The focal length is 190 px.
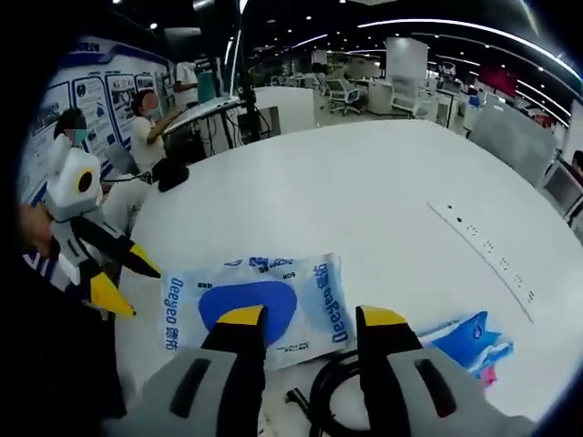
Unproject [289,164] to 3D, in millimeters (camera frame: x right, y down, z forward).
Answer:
(-44, -130, 418)

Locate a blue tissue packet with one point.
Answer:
(465,337)

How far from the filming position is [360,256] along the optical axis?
235mm

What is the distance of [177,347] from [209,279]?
99 mm

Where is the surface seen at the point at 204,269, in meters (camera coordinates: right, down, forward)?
(-0.140, 0.064, 0.226)

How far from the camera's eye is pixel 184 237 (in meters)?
0.278

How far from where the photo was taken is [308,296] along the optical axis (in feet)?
0.627

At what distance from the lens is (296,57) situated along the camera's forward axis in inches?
160.08

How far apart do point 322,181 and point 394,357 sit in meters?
0.330

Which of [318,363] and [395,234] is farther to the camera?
[395,234]

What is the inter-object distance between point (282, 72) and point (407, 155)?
5.686 m

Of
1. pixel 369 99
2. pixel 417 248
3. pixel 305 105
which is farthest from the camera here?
pixel 369 99

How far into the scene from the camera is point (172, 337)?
148mm

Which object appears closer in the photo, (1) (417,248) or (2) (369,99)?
(1) (417,248)

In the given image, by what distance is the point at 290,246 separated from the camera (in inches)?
10.00

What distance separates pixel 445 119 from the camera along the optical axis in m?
2.696

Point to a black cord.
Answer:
[332, 401]

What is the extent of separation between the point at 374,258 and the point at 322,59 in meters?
6.070

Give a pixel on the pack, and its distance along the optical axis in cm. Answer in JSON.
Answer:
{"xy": [279, 298], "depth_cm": 19.0}

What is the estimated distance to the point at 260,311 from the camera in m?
0.101
